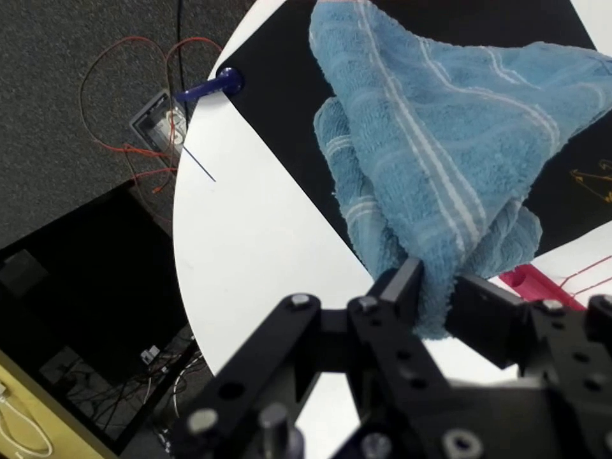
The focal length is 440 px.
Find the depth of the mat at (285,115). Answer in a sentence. The camera is separated from the mat at (285,115) by 558 millimeters.
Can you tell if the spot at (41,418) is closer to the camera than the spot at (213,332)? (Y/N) N
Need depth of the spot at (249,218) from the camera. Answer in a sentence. The scene depth at the spot at (249,218) is 653 millimeters.
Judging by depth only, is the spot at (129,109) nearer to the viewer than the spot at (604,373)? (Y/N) N
